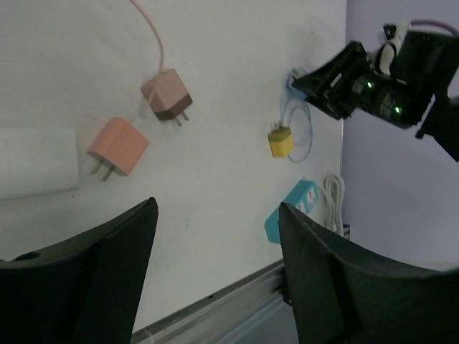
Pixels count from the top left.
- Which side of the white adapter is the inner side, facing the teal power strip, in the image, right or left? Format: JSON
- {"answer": "right"}
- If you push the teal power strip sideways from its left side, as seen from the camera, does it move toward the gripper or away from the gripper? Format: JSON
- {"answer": "away from the gripper"}
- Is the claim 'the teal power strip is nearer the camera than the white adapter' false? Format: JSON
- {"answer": "yes"}
